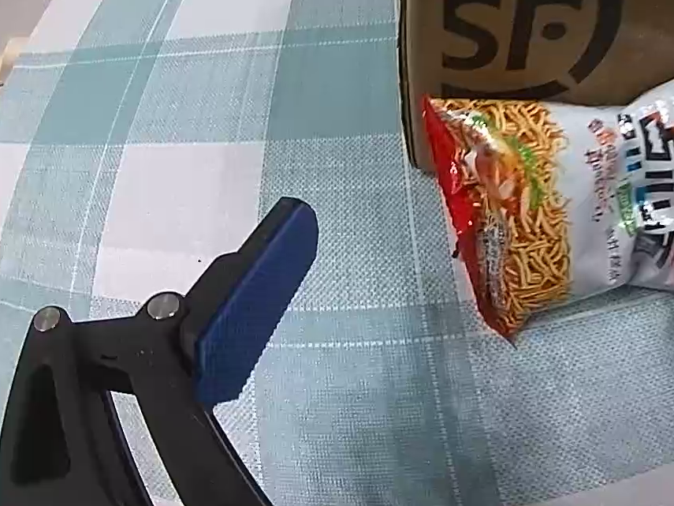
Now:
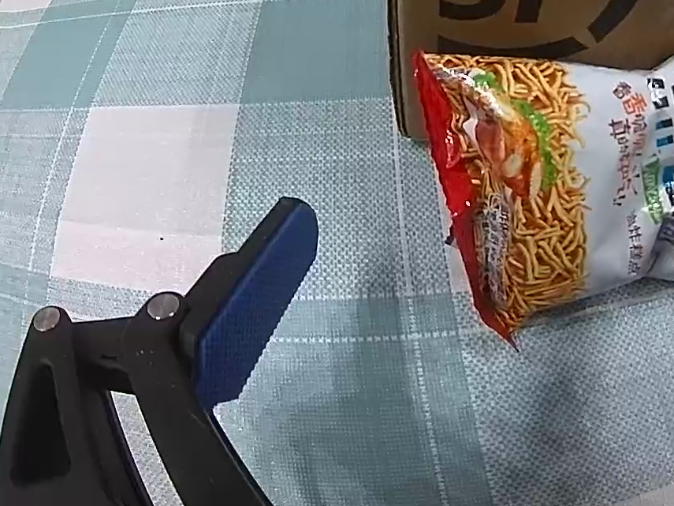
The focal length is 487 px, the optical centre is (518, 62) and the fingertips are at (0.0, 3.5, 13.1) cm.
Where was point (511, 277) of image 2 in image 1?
[507, 284]
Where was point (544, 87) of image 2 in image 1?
[530, 124]
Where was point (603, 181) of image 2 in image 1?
[582, 201]
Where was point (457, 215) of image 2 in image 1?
[461, 233]
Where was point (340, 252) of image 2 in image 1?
[361, 268]
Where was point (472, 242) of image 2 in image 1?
[475, 256]
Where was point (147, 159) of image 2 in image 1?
[182, 191]
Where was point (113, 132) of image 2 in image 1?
[147, 166]
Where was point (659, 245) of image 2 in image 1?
[637, 256]
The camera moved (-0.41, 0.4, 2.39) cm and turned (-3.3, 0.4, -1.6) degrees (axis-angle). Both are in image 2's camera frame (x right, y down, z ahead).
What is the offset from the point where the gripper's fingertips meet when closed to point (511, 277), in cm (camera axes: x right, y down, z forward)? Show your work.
Same point in image 1: (507, 284)
Lens distortion: too large to triangulate
Depth by eye ≈ 11.2 cm
Right of the camera ≈ -0.2 cm
Down from the camera ≈ 5.3 cm
From the fingertips = (right, down, depth) − fingertips = (-0.2, 5.3, 11.2) − (0.0, 3.5, 13.1) = (-0.2, 1.8, -1.9) cm
Between the fingers? maybe
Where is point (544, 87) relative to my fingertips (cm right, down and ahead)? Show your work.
Same point in image 1: (530, 124)
Lens distortion: small
With the camera's turn undone = (530, 124) rotated by (3.3, -0.4, 1.6) degrees = (525, 96)
Parallax in x = 525 − 544 = -19 px
Pixels from centre = 525 − 518 = 7 px
Depth = (focal length × move right − pixels from centre × move ahead) ÷ parallax = (487 × (-0.41) − 7 × 2.39) ÷ (-19) = (-199.67 − 16.73) ÷ (-19) = -216.4 ÷ (-19) = 11.4 cm
Right of the camera = (x − centre x) × depth ÷ focal length = (544 − 518) × 11.4 ÷ 487 = 0.6 cm
Down from the camera = (y − centre y) × depth ÷ focal length = (87 − 62) × 11.4 ÷ 487 = 0.6 cm
From the fingertips = (right, down, depth) − fingertips = (0.6, 0.6, 11.4) − (0.0, 3.5, 13.1) = (0.6, -2.9, -1.7) cm
Between the fingers? no
